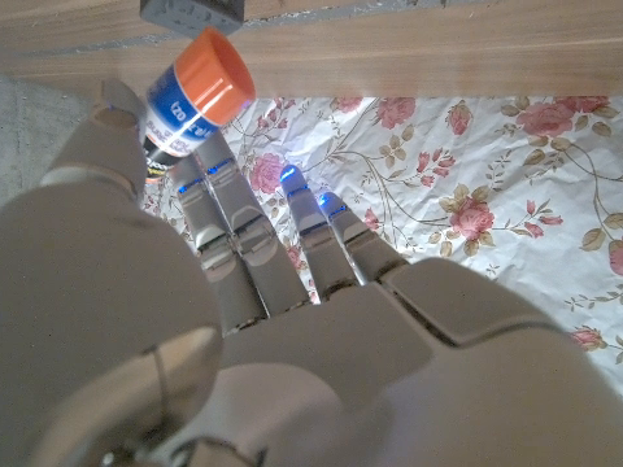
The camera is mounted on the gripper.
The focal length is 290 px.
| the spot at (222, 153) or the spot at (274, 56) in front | The spot at (222, 153) |
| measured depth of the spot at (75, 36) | 15 inches |
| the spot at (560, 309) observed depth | 17 inches |
